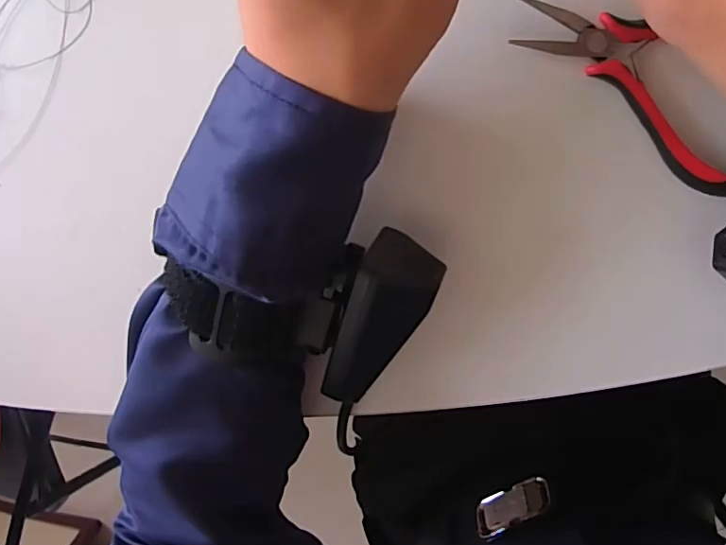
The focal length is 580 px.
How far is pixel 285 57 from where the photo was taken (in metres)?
0.149

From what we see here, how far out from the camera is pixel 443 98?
0.222 metres

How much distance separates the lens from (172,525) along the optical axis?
222mm

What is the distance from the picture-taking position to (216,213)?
17.3cm

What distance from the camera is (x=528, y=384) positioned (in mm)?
251

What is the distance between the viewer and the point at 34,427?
2.621ft

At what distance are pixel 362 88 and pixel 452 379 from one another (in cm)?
14.8

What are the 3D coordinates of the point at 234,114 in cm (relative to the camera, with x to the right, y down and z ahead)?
(-3.9, -4.5, 16.5)

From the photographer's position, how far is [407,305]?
0.680 ft

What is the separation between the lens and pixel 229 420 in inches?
8.48

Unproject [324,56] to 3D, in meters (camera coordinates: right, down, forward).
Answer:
(-0.011, -0.056, 0.145)

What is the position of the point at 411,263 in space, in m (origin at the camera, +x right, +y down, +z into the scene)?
(0.017, -0.003, 0.209)

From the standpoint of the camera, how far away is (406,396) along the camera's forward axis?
265mm

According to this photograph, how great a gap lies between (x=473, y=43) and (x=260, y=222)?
113mm
